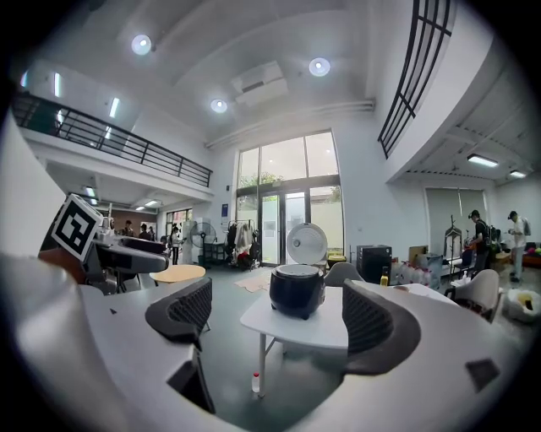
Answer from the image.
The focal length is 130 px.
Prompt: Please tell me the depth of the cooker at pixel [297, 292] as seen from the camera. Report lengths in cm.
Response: 55.2 cm

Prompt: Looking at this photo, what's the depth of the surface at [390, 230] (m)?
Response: 2.695 m

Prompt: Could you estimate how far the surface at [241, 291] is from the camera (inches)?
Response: 99.3 in

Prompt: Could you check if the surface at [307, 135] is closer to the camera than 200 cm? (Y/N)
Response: N

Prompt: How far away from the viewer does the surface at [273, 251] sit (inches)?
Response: 170.4 in

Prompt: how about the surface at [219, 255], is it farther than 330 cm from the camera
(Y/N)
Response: Y

